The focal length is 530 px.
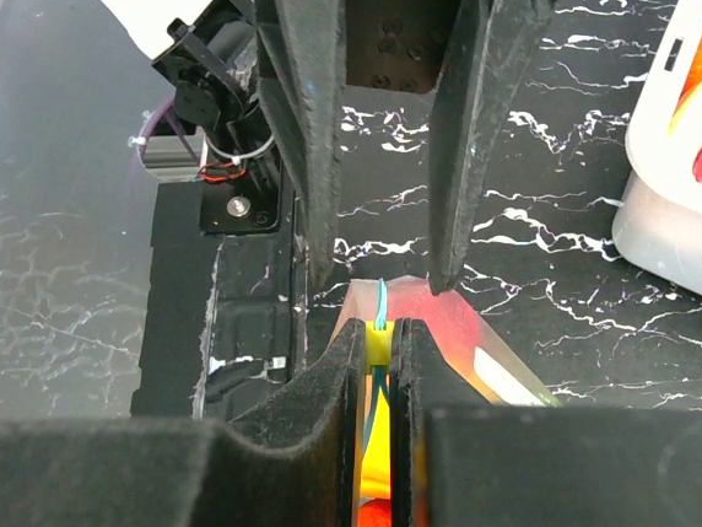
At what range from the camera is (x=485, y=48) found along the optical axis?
0.426ft

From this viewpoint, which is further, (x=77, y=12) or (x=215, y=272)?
(x=77, y=12)

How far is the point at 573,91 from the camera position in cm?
50.5

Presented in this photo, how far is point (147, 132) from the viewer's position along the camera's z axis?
1.743 ft

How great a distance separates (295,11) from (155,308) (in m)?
0.377

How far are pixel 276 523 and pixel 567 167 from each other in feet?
1.579

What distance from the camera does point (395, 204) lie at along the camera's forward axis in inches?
18.72

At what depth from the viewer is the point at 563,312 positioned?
1.372 feet

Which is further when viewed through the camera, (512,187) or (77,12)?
(77,12)

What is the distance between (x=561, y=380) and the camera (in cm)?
39.7

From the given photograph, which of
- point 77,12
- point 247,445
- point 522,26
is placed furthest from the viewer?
point 77,12

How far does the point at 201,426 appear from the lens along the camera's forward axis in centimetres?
3.5

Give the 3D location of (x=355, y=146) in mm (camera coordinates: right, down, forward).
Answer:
(6, -110, 505)

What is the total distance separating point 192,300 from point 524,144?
0.328m

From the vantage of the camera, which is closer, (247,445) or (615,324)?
(247,445)

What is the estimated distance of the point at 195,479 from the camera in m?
0.034

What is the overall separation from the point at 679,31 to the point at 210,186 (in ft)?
1.287

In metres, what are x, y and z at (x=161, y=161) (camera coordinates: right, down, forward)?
(-0.173, -0.094, 0.514)

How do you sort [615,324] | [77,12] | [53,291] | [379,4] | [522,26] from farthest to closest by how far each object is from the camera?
[77,12] → [53,291] → [615,324] → [379,4] → [522,26]

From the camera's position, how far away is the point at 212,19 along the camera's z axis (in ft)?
1.232

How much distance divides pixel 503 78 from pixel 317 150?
0.051 m

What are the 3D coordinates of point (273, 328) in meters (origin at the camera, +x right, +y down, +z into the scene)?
(-0.062, 0.053, 0.443)

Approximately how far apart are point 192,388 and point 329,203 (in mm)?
333
